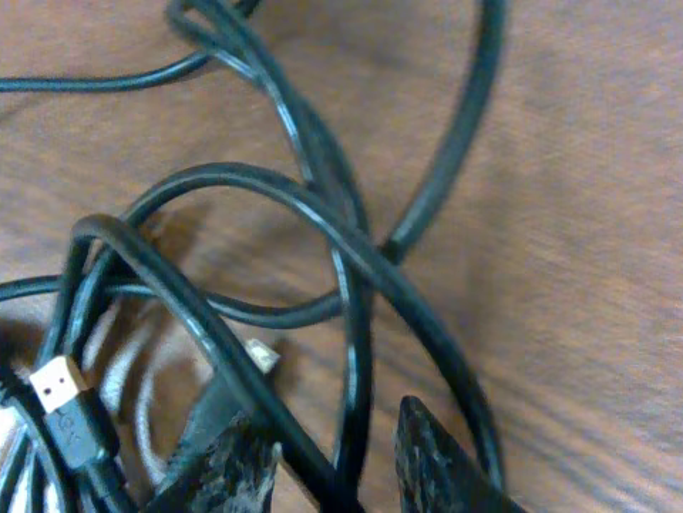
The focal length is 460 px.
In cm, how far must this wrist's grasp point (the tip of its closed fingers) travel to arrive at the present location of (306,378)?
4.7

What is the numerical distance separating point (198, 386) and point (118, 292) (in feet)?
0.130

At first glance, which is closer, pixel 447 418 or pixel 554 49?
pixel 447 418

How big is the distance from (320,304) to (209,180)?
48 mm

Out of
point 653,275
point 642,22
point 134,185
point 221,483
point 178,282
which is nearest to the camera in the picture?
point 221,483

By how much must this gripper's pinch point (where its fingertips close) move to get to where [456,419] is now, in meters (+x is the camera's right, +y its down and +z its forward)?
(0.032, 0.010, 0.032)

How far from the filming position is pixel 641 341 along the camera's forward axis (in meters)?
0.123

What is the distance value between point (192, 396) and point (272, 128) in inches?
3.90

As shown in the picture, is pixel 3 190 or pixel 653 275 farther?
pixel 3 190

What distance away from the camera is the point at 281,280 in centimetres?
15.3

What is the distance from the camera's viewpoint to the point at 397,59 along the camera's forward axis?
17.0cm

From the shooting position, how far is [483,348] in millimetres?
132

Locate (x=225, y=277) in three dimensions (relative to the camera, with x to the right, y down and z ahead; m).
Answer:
(-0.040, 0.007, 0.158)

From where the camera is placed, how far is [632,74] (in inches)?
5.79

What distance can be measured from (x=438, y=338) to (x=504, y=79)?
0.334 feet

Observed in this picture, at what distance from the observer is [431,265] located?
0.143 meters

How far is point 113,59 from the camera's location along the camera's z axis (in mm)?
207

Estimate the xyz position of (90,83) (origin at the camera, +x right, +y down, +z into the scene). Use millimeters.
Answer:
(-110, -76, 200)

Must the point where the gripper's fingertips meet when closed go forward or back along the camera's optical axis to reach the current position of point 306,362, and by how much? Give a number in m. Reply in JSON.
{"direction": "forward", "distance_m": 0.047}

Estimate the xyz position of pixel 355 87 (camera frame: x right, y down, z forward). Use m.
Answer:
(0.005, -0.063, 0.171)

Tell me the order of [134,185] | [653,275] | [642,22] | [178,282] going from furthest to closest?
[134,185] → [642,22] → [653,275] → [178,282]

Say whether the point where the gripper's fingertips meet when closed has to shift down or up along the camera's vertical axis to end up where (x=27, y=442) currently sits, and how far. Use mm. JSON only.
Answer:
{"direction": "down", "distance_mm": 25}

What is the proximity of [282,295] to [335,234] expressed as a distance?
2.17 inches

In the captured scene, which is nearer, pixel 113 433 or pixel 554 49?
pixel 113 433

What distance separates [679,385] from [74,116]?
240 mm

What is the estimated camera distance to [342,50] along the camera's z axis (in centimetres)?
17.8

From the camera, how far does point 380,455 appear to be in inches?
5.08
